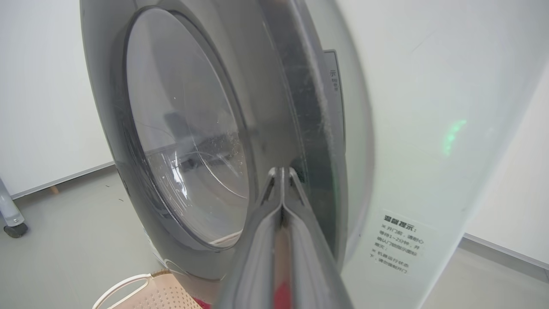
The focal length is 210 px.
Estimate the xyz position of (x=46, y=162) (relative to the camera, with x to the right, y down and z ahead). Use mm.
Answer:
(-900, -36, 796)

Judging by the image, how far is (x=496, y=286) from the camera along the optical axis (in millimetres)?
526

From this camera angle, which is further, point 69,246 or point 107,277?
point 69,246

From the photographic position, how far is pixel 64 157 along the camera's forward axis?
0.809 meters

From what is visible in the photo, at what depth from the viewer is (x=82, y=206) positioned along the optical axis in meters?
0.832

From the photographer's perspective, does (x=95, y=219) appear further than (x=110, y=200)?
No

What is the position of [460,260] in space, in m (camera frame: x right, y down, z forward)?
(0.558, 0.265, 0.605)

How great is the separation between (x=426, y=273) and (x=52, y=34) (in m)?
1.153

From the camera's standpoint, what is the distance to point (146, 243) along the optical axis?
67.2 cm

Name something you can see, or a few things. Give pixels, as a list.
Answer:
- white notice (399, 249)
- washing machine (429, 128)

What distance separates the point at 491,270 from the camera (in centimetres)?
56.9

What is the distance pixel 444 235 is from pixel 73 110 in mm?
1113

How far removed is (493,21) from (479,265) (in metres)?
0.791

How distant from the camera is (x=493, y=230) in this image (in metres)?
0.582

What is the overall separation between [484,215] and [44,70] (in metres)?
1.492

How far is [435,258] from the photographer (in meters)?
0.132

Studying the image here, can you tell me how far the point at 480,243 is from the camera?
2.159 feet

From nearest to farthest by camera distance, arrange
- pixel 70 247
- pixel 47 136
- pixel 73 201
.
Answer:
pixel 70 247 < pixel 47 136 < pixel 73 201
